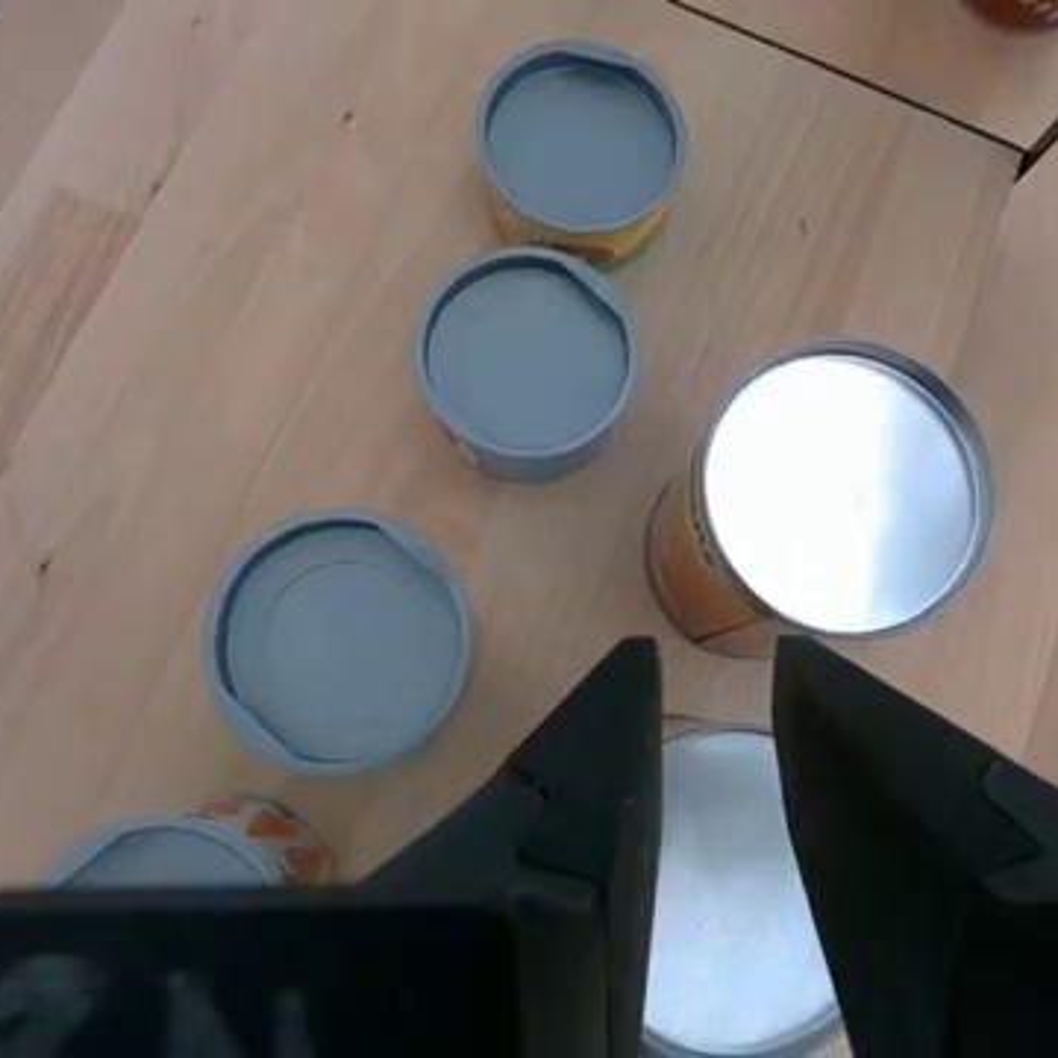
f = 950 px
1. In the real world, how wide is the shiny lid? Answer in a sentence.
The shiny lid is approximately 0.068 meters in width.
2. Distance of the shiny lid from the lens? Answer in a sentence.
The distance between the lens and the shiny lid is 0.212 meters.
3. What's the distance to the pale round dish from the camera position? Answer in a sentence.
The distance from the camera to the pale round dish comes out to 0.194 meters.
